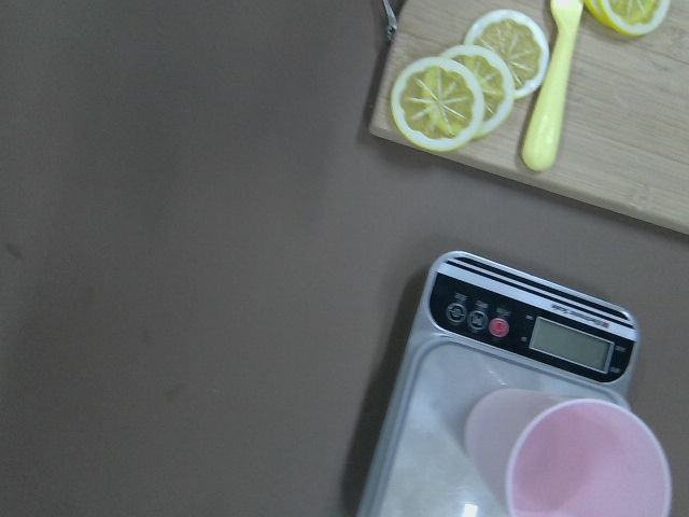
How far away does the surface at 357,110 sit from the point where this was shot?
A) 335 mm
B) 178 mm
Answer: A) 335 mm
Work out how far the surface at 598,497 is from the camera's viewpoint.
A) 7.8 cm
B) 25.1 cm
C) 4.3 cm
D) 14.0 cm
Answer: B) 25.1 cm
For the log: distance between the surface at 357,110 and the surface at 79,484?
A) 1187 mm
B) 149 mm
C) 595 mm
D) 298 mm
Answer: D) 298 mm
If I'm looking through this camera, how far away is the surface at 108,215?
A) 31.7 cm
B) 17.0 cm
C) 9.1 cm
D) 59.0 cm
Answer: A) 31.7 cm
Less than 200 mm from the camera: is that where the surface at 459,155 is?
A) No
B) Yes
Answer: A) No
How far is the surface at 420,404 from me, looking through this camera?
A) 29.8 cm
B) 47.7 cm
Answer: A) 29.8 cm
